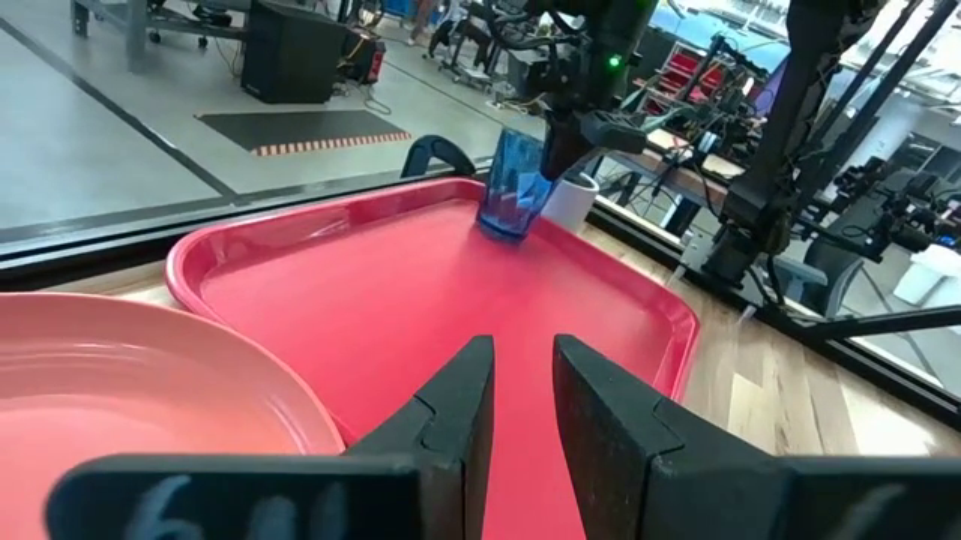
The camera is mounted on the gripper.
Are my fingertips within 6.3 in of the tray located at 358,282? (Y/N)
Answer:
N
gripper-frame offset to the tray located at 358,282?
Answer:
4.6 in to the left, then 3.5 in down, then 11.1 in forward
